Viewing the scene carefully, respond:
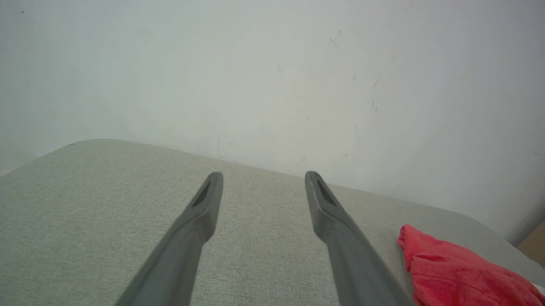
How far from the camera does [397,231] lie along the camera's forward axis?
1.236 ft

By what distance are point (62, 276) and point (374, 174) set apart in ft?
2.41

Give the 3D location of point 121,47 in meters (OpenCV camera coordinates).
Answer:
(-0.378, -0.287, 0.508)

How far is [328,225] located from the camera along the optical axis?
0.259ft

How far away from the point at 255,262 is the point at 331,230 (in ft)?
0.65

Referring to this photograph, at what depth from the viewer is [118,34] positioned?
1.624 ft

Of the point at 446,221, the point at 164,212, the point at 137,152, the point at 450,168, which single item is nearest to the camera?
the point at 164,212

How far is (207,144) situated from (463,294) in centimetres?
60.8

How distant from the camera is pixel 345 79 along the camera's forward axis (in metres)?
0.56

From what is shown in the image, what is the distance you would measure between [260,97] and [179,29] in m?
0.25

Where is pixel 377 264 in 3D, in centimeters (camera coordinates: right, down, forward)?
(3.1, 3.0, 6.1)

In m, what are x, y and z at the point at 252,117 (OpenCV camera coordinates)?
(-0.056, -0.125, 0.593)

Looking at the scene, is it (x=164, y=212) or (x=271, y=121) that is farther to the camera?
(x=271, y=121)

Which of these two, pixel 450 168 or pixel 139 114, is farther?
pixel 450 168

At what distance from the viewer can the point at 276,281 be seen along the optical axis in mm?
231

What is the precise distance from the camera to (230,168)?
447 mm

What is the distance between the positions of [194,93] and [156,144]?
0.653ft

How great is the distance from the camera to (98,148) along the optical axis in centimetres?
40.6

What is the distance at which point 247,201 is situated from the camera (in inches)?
13.67

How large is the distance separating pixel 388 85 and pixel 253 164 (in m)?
0.44

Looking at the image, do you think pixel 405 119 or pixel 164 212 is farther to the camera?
pixel 405 119

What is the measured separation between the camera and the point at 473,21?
0.50 metres

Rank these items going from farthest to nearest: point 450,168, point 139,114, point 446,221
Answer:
point 450,168 → point 139,114 → point 446,221
